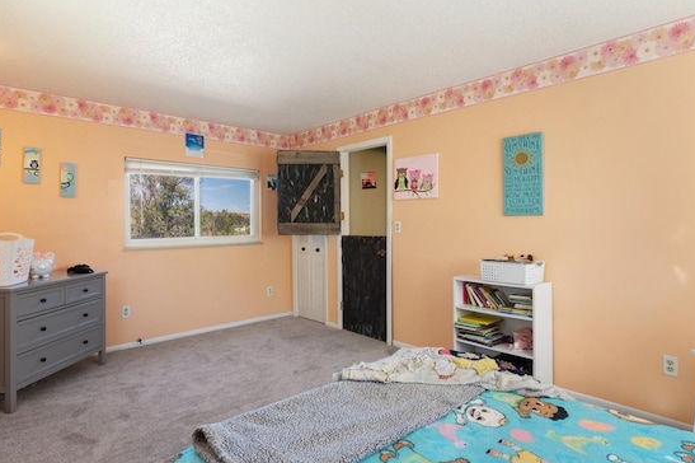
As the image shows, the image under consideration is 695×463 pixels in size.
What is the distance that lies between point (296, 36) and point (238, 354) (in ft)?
9.38

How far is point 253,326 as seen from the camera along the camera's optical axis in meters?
4.68

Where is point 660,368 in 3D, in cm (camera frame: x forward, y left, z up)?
(222, -190, -83)

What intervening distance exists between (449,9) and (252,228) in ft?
11.8

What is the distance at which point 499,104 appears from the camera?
2920mm

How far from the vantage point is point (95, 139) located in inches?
147

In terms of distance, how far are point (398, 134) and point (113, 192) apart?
9.55 ft

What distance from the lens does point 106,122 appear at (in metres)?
3.77

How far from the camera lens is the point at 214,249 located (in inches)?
178

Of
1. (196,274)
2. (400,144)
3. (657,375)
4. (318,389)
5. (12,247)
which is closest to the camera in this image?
(318,389)

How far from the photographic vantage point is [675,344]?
2165mm

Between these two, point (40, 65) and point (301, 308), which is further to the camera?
point (301, 308)

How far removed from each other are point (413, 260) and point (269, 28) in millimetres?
2333

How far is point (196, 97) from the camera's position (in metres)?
3.48

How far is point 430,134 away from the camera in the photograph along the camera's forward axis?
11.2 ft

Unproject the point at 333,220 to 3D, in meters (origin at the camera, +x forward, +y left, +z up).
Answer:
(4.45, 0.16, 0.13)

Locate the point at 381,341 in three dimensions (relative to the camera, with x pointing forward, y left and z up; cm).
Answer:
(401, -37, -117)

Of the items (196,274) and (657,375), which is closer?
(657,375)

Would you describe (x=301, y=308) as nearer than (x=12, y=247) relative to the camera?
No

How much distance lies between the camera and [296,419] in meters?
1.44

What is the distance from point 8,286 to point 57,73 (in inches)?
64.1

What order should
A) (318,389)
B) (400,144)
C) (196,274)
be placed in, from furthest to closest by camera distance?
(196,274) → (400,144) → (318,389)

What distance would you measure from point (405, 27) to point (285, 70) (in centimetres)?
104
